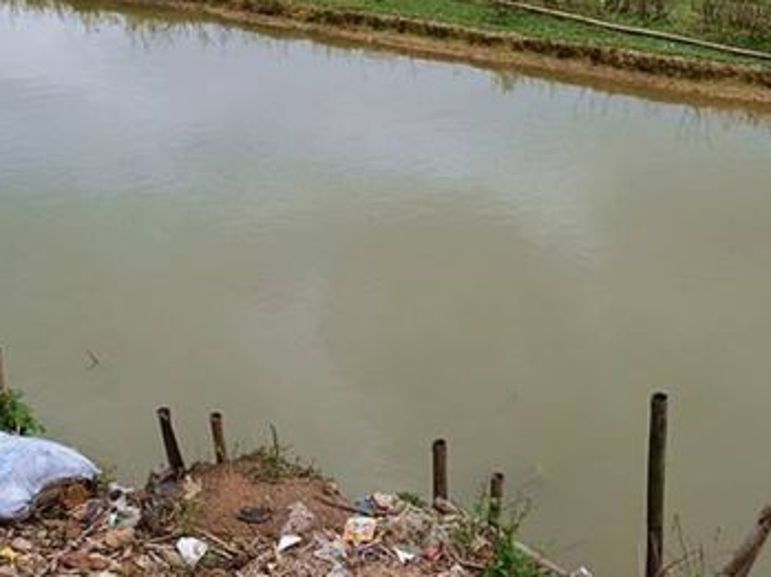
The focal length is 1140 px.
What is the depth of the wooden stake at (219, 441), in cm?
507.2
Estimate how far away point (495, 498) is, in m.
4.492
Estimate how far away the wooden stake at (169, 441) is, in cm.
496.9
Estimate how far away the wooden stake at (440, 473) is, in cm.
476.6
